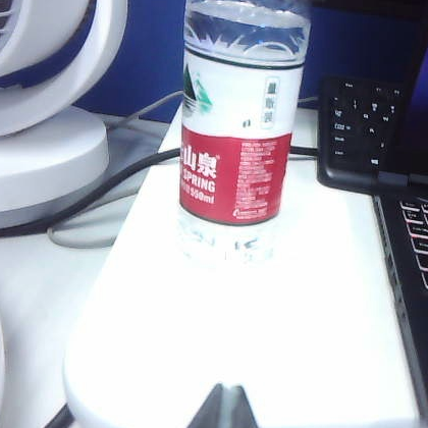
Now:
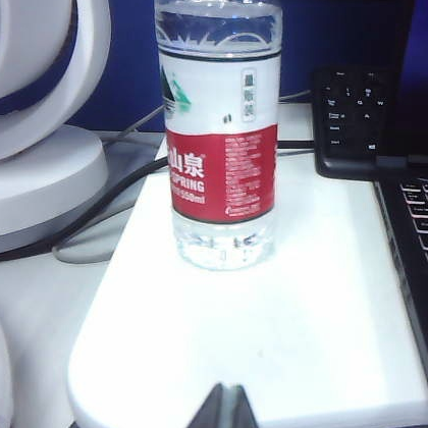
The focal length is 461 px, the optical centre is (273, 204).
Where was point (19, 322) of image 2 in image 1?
[11, 302]
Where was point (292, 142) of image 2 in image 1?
[297, 148]
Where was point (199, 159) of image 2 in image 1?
[213, 159]
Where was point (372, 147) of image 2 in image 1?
[375, 162]
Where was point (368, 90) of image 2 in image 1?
[375, 104]
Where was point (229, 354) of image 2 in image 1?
[226, 355]
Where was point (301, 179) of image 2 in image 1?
[302, 186]
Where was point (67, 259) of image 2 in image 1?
[62, 242]
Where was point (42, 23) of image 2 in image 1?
[62, 4]
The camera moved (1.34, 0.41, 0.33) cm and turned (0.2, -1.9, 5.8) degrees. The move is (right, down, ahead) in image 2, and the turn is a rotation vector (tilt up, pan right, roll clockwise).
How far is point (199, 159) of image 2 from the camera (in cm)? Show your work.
Match in image 1: (213, 159)
Lens distortion: small
With the camera's turn undone = (213, 159) rotated by (-0.2, 1.9, -5.8) degrees = (224, 166)
Parallax in x = 224 - 199 = 25 px
Pixels from centre = 224 - 273 = -49 px
Depth = (focal length * move right - pixels from centre * move ahead) / parallax = (461 * 1.34 - (-49) * 0.33) / 25 = (617.74 - (-16.17)) / 25 = 633.91 / 25 = 25.4 cm
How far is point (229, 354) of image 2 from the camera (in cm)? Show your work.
Match in image 1: (226, 355)
Lens distortion: small
With the camera's turn undone = (226, 355) rotated by (-0.2, 1.9, -5.8) degrees = (257, 360)
Parallax in x = 257 - 229 = 28 px
Pixels from centre = 257 - 273 = -16 px
Depth = (focal length * move right - pixels from centre * move ahead) / parallax = (461 * 1.34 - (-16) * 0.33) / 28 = (617.74 - (-5.28)) / 28 = 623.02 / 28 = 22.3 cm
